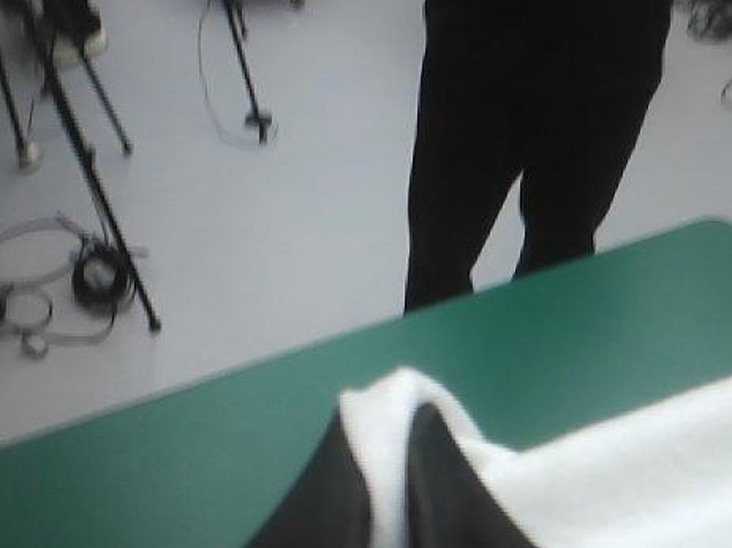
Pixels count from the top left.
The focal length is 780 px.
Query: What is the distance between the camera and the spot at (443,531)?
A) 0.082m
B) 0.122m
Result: A) 0.082m
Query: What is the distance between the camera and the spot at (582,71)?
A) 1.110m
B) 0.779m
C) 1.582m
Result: A) 1.110m
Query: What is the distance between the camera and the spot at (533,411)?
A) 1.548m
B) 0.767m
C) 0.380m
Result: B) 0.767m
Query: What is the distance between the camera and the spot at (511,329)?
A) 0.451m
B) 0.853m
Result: B) 0.853m
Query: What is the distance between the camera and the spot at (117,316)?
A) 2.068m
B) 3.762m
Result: A) 2.068m
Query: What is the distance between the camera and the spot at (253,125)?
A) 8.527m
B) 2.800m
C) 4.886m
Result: B) 2.800m
